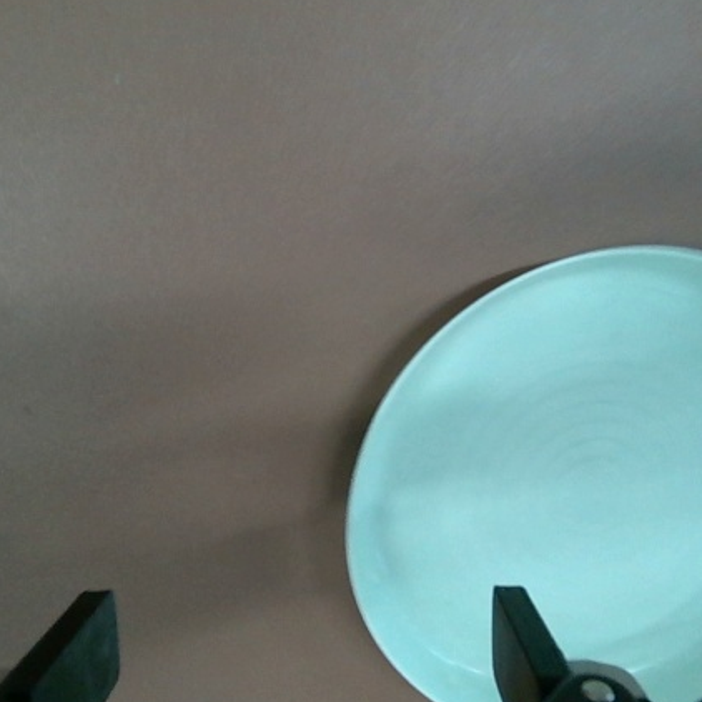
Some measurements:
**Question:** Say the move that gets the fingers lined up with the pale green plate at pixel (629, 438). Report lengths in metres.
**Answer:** 0.114 to the right / 0.026 up

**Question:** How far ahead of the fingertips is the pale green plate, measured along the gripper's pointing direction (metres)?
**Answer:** 0.074

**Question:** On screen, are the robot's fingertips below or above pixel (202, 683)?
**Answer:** above

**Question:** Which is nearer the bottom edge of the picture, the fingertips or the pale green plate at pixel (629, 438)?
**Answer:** the fingertips

